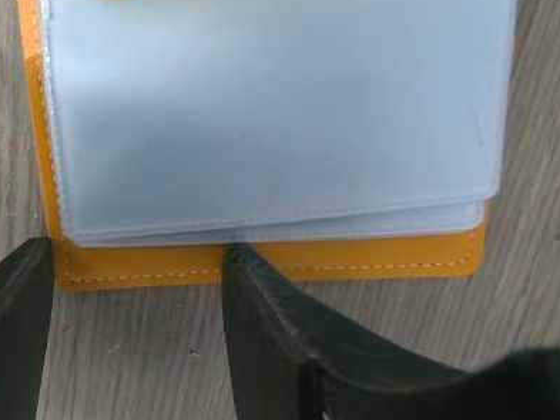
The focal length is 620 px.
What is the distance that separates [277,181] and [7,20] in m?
0.068

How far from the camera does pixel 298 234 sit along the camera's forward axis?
0.141 metres

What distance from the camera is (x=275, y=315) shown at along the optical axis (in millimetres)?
98

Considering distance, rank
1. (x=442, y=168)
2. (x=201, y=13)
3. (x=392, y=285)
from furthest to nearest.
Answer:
(x=392, y=285) → (x=442, y=168) → (x=201, y=13)

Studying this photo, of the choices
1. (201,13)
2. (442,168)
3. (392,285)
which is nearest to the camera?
(201,13)

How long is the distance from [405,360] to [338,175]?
2.37 inches

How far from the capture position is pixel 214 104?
125mm

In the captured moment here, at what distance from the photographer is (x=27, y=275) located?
111mm

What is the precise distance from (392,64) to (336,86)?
1.2 cm

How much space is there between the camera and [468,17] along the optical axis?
12.9 cm

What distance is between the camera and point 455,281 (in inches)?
6.61

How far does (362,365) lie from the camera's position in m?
0.078

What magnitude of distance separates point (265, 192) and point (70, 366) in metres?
0.073

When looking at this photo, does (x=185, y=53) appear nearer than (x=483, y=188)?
Yes

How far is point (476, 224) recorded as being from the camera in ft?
0.492

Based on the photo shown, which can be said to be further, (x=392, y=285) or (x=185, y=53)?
(x=392, y=285)

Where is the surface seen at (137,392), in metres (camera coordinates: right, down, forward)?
(-0.038, 0.049, 0.165)

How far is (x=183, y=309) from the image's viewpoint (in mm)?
158

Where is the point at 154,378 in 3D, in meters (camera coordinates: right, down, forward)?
(-0.034, 0.045, 0.164)

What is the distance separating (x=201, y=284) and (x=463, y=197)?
0.063m

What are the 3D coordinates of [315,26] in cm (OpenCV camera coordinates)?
(0.7, -3.6, 12.4)

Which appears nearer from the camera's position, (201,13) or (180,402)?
(201,13)
